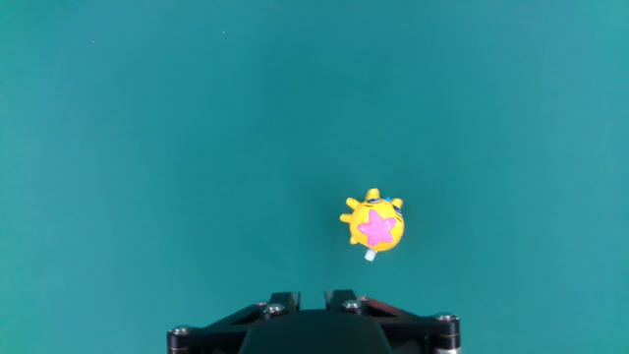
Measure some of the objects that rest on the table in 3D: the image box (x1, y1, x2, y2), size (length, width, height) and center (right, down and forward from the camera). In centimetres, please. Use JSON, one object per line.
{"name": "yellow wind-up toy", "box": [340, 189, 404, 262], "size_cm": [5.9, 5.5, 3.8], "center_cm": [5.3, 4.3, 41.7]}

